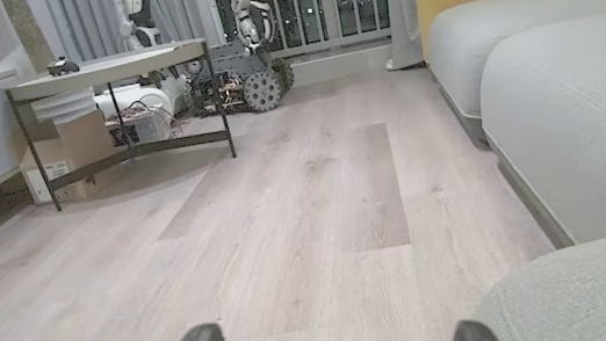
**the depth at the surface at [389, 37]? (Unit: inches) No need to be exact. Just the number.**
154

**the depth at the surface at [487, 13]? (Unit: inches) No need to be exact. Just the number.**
83

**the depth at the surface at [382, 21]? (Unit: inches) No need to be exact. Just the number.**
155

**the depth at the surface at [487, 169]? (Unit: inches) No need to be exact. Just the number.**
66

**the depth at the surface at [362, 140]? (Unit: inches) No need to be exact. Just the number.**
89

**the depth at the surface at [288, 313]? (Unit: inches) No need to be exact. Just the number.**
45

